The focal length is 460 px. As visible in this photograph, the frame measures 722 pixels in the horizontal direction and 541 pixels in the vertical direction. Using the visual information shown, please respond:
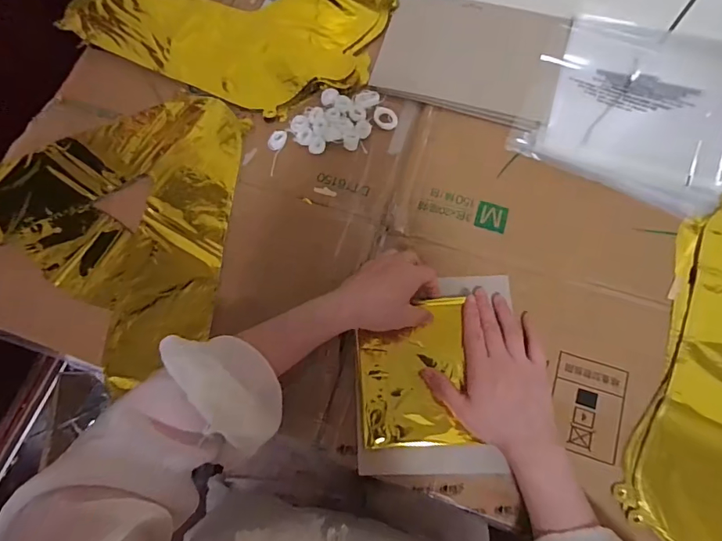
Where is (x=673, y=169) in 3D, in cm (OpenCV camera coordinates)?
(34.8, -11.3, 52.6)

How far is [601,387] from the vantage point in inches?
18.26

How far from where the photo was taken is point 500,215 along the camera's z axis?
520mm

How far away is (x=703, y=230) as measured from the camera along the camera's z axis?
1.666ft

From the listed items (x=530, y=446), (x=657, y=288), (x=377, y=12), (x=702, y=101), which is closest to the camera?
(x=530, y=446)

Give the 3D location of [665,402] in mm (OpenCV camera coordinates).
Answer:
(292, 127, 454)

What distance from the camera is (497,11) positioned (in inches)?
24.77

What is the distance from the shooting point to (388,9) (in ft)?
2.006

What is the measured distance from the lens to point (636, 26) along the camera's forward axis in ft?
1.943

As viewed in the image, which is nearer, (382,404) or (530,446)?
(530,446)

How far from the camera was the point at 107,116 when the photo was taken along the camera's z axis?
23.44 inches

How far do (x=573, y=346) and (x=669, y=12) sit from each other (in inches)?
16.83

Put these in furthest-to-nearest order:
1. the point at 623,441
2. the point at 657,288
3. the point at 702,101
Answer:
1. the point at 702,101
2. the point at 657,288
3. the point at 623,441

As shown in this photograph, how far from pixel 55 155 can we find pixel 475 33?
0.575 m

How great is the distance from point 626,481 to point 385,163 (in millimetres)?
405

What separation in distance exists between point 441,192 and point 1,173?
55.1cm

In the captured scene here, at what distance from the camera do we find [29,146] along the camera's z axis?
1.855 feet

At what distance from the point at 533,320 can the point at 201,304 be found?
1.164ft

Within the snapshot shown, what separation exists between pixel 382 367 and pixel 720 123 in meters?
0.468

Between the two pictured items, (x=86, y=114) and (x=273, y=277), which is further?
(x=86, y=114)

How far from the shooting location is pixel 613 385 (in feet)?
1.521

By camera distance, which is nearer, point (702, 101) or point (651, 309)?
point (651, 309)

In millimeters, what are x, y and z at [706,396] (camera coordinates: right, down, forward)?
(329, 121, 452)
